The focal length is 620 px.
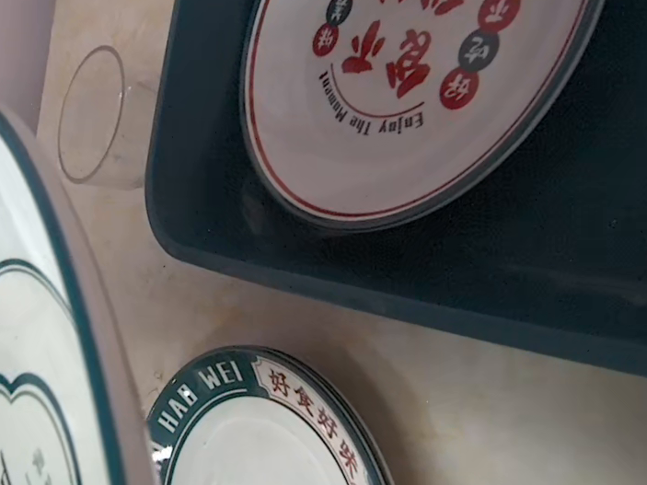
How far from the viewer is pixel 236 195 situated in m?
0.370

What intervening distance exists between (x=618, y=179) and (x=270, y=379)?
0.577ft

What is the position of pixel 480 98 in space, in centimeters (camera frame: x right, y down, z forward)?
(6.0, -5.5, 28.3)

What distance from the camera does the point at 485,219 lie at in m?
0.289

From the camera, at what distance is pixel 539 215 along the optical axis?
0.276m

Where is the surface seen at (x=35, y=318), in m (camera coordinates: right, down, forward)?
(-0.063, 0.016, 0.124)

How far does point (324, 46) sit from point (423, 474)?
0.212m

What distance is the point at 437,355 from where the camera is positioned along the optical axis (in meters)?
0.302

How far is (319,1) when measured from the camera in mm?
360

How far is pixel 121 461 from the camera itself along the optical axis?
65 millimetres

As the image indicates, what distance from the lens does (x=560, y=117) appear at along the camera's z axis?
0.276m

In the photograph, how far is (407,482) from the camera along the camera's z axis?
302mm

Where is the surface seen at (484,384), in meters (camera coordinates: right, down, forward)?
(0.064, 0.057, 0.286)

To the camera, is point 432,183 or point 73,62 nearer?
point 432,183

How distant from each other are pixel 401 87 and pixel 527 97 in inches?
2.75

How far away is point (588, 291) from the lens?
259mm

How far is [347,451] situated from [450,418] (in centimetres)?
4.7

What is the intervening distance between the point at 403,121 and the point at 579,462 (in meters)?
0.150

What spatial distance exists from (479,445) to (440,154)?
0.117m

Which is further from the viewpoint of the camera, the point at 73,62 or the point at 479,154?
the point at 73,62
